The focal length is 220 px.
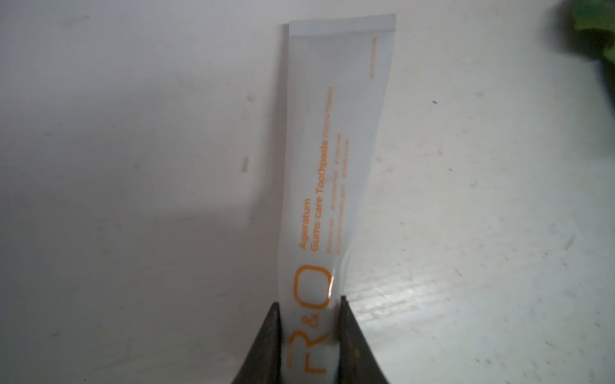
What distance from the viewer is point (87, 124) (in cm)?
10.4

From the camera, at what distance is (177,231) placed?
10.5 cm

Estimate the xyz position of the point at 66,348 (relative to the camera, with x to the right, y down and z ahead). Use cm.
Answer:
(-10.9, 6.9, 9.8)

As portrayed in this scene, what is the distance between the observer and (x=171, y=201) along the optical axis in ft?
0.345

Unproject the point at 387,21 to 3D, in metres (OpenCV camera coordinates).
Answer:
(0.044, -0.084, 0.116)

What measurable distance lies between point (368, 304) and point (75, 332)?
0.453ft

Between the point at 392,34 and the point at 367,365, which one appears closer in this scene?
the point at 367,365

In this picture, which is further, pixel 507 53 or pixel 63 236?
pixel 507 53

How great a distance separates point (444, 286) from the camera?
11.2cm

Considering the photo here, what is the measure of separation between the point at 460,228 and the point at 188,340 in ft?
0.482

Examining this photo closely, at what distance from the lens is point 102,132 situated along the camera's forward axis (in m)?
0.104

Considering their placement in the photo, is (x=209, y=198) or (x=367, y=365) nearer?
(x=367, y=365)

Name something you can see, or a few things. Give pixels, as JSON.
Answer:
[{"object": "white toothpaste tube", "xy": [333, 149]}]

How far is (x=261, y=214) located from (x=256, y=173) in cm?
1.9

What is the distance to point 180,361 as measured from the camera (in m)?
0.102

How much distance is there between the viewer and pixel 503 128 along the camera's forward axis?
4.73 inches

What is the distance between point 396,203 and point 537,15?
5.45 inches

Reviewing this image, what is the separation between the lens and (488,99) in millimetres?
120
